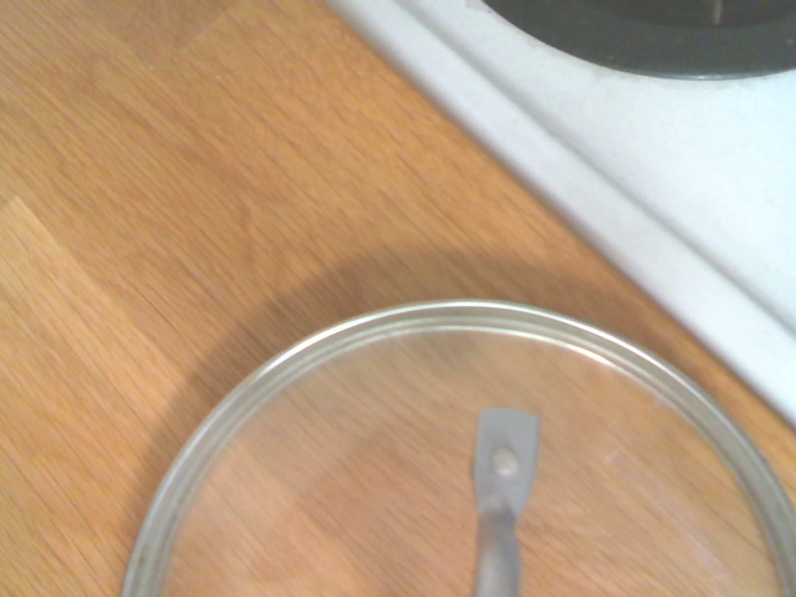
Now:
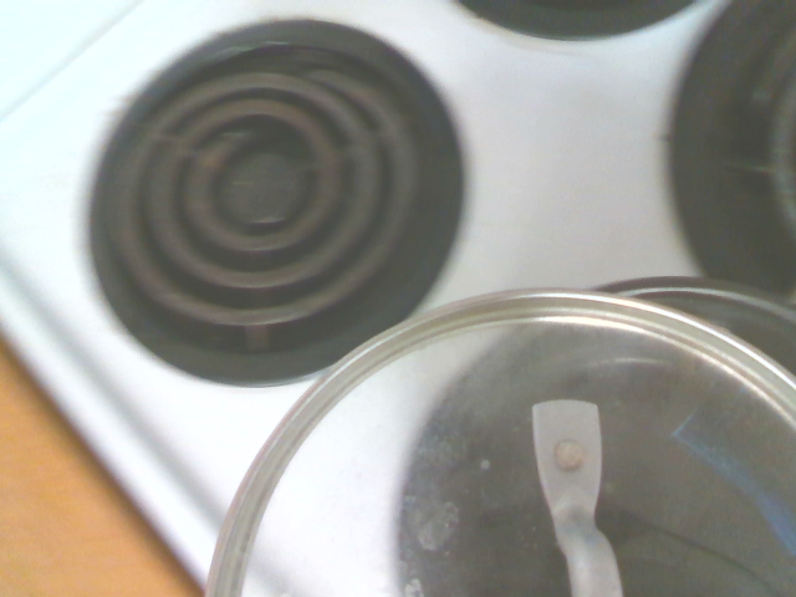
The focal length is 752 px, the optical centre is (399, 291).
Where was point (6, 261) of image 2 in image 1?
out of view
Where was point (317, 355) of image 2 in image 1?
out of view
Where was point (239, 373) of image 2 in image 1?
[703, 55]
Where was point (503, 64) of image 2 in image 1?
out of view
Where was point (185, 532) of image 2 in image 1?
[659, 274]
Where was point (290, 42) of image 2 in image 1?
out of view
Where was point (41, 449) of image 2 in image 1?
[422, 151]
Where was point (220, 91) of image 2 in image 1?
out of view
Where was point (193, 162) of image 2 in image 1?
out of view
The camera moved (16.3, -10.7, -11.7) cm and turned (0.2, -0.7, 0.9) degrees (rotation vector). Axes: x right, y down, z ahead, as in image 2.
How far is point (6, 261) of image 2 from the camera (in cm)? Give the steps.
In image 1: out of view, so can't triangulate
Depth: about 36.3 cm
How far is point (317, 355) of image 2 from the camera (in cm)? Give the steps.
In image 1: out of view, so can't triangulate
Depth: about 34.0 cm
